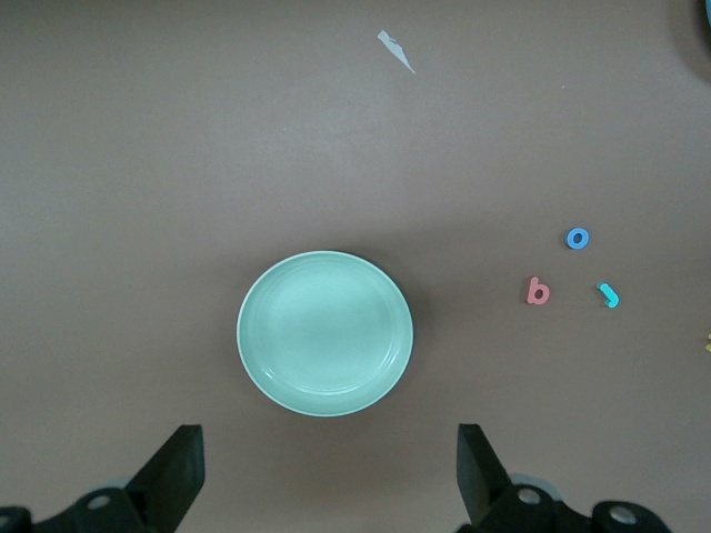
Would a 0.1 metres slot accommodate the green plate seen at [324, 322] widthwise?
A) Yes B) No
B)
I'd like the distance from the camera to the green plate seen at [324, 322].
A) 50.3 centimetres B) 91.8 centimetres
A)
